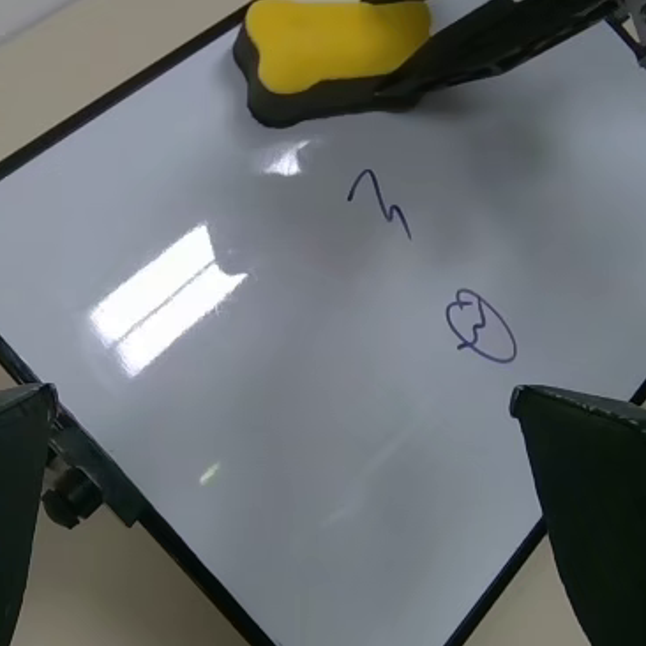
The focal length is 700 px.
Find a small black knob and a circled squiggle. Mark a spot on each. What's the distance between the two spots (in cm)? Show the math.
Small black knob: pixel (76, 491), depth ≈ 18.2 cm
Circled squiggle: pixel (479, 325), depth ≈ 23.5 cm
Offset in the image plane ≈ 13.2 cm
Depth offset = 23.5 − 18.2 = 5.3 cm
Total distance = √(offset in the image plane² + depth offset²) = √(13.2² + 5.3²) = 14.2 cm
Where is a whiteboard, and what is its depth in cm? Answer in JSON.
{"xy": [249, 382], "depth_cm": 20.7}
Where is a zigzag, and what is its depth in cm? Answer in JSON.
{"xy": [383, 209], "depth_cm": 23.5}
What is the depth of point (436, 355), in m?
0.227
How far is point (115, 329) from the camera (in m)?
0.200
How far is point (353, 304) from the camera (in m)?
0.223
